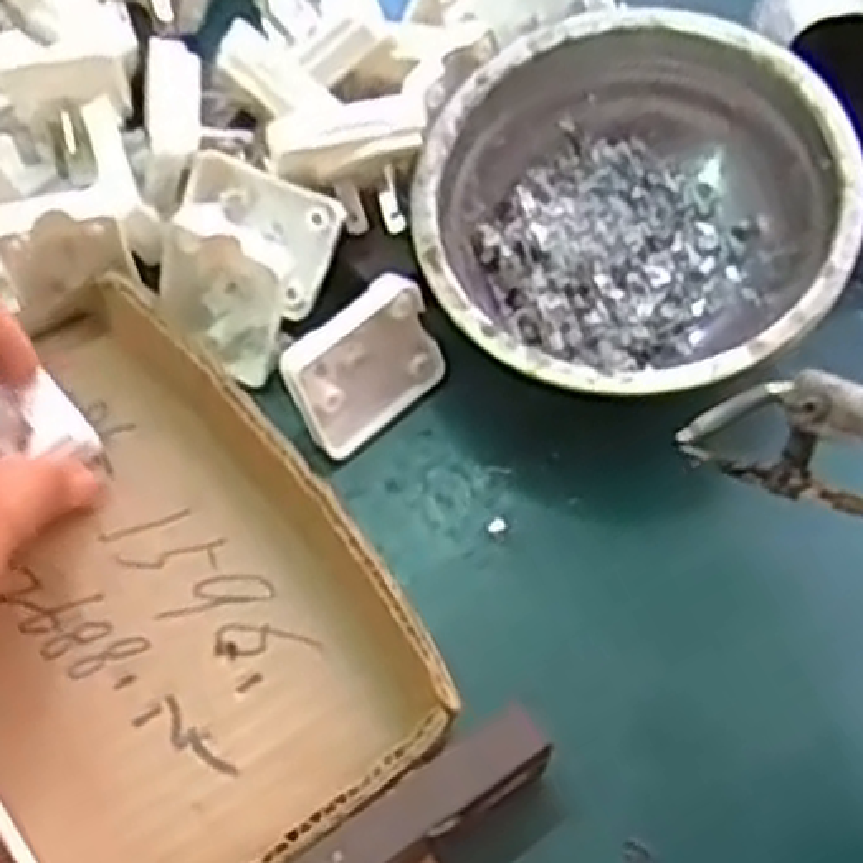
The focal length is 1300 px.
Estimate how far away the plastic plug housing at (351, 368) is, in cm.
39.1
